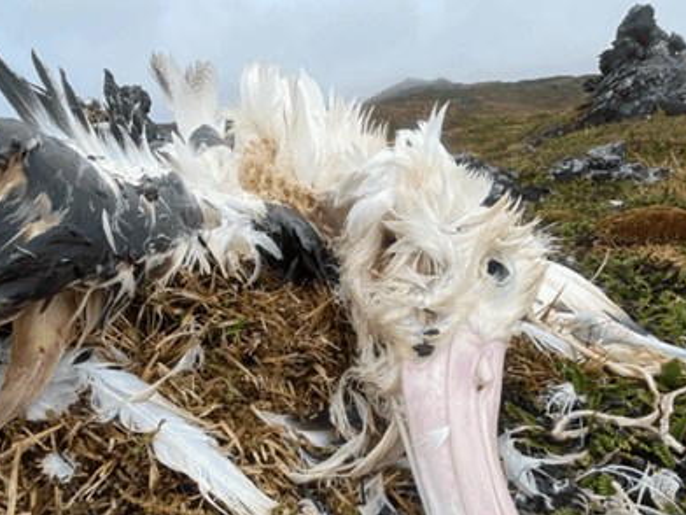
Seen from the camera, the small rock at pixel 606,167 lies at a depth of 3.18 m.
